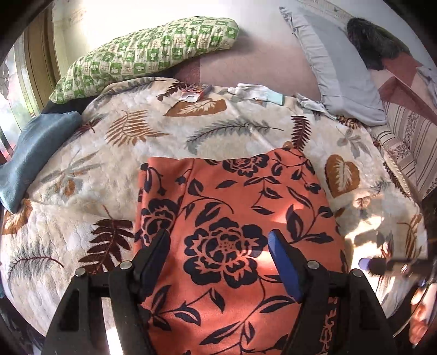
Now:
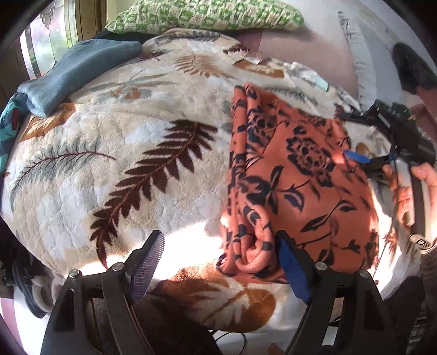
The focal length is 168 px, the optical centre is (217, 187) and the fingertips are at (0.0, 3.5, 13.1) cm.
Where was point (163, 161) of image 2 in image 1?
[93, 268]
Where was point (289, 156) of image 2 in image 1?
[186, 263]
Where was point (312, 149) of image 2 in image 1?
[224, 237]
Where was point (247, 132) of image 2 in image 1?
[141, 241]
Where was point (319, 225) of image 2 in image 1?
[225, 336]
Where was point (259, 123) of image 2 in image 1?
[151, 226]
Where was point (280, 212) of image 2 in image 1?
[173, 328]
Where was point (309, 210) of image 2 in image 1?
[210, 323]
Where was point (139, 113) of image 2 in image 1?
[70, 217]
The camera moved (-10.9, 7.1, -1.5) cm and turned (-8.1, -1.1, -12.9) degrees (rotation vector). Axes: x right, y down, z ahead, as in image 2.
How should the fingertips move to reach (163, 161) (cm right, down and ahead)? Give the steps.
Match in image 1: (93, 268)
Lens distortion: too large to triangulate
Depth by eye ~ 17.7 cm
Right of the camera ~ -6.0 cm
Down from the camera ~ -2.9 cm
Offset = (right, down, depth) - fingertips = (-6.0, -2.9, 17.7) - (0.0, 3.5, 13.1) = (-6.0, -6.4, 4.6) cm
Between the fingers? no
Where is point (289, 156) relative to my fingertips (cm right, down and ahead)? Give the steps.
Match in image 1: (186, 263)
Lens distortion: too large to triangulate
Depth by eye ~ 15.7 cm
Right of the camera ~ 7.2 cm
Down from the camera ~ -3.2 cm
Offset = (right, down, depth) - fingertips = (7.2, -3.2, 15.7) - (0.0, 3.5, 13.1) = (7.2, -6.7, 2.6) cm
Between the fingers? no
